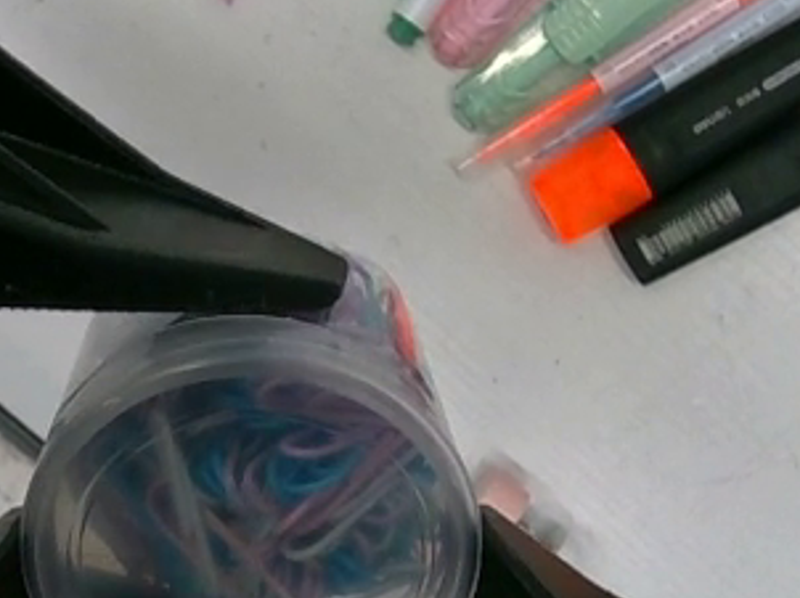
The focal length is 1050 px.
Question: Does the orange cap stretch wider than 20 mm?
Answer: Yes.

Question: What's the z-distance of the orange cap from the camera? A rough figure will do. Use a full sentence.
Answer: Measured from the camera, the orange cap is 338 mm away.

